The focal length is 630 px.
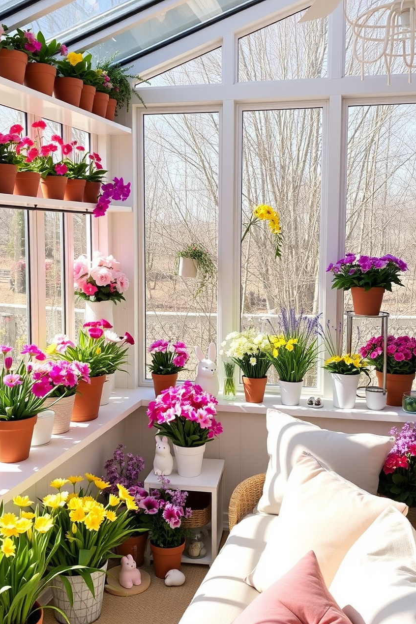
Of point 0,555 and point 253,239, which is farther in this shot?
point 253,239

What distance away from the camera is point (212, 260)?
3.76m

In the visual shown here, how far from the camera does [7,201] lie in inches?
97.6

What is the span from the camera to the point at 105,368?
3117mm

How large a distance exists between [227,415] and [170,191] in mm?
1368

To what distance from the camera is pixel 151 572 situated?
3.12 m

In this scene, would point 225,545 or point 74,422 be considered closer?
point 225,545

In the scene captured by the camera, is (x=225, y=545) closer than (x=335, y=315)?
Yes

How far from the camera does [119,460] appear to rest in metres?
3.40

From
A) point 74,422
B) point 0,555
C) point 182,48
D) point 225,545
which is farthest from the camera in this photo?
point 182,48

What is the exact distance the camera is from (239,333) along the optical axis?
3.61 meters

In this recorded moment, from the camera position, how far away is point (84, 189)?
314 centimetres

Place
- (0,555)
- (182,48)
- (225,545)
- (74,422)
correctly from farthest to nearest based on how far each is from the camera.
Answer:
(182,48)
(74,422)
(225,545)
(0,555)

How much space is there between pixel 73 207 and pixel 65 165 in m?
0.21

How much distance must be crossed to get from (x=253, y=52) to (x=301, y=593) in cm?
292

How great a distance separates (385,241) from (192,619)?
234 cm

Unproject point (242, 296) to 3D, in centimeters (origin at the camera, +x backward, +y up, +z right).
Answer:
(-376, 9, 20)

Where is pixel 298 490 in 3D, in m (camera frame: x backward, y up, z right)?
(-2.29, -0.65, 0.33)

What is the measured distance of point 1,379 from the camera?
243 cm

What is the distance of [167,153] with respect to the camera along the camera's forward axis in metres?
3.77

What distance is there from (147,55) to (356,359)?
2077 millimetres

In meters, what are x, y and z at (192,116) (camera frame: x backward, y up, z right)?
(-3.73, 1.15, -0.09)

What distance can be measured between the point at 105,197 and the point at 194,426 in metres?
1.26
